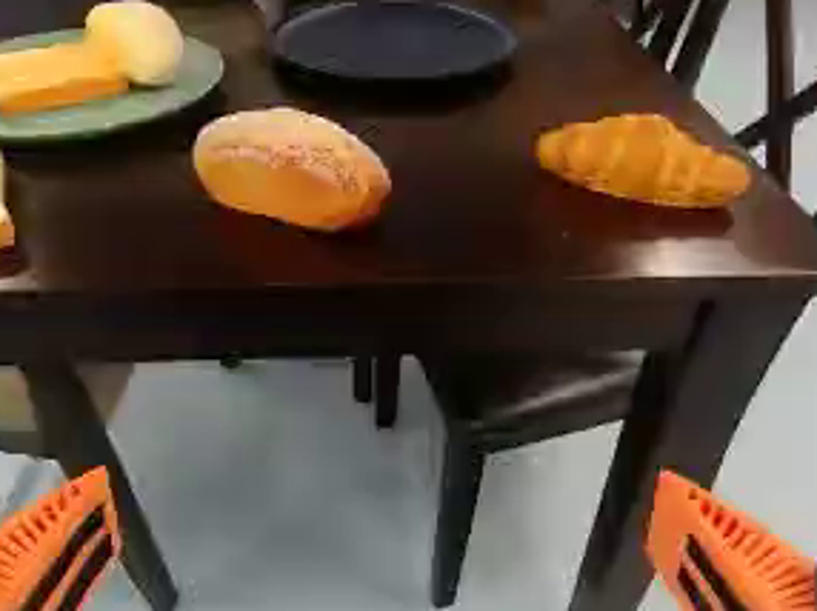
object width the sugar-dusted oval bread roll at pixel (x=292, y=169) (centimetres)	6.9
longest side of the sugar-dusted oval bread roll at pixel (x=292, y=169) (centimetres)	12.7
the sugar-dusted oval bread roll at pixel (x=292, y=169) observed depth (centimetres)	41.0
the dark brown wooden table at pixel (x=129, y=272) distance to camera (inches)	15.8
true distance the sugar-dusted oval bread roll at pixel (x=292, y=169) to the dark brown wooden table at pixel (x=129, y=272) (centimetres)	11.4
